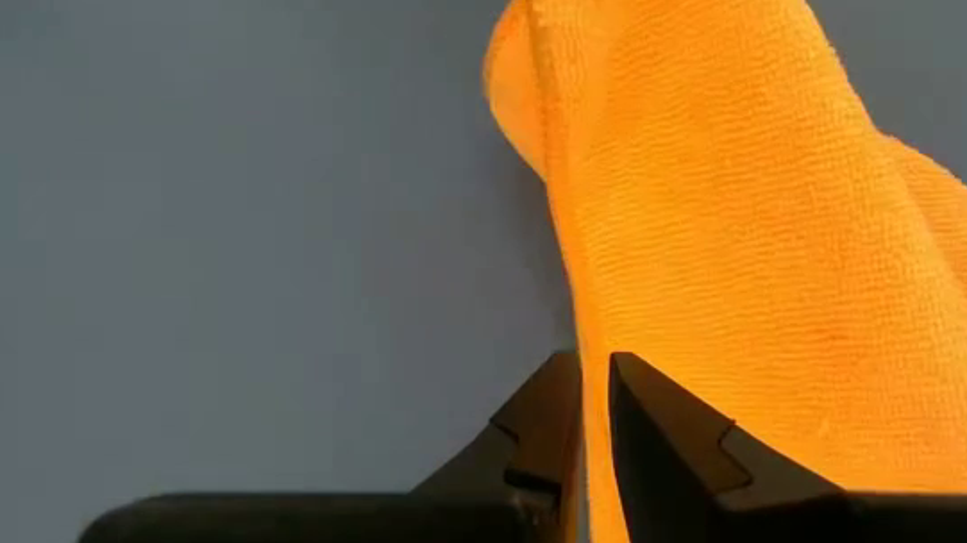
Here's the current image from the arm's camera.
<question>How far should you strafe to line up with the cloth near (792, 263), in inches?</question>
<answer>2.0 right</answer>
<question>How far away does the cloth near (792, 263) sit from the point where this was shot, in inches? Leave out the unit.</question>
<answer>5.5</answer>
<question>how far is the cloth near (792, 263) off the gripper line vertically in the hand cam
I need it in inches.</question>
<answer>0.4 up</answer>
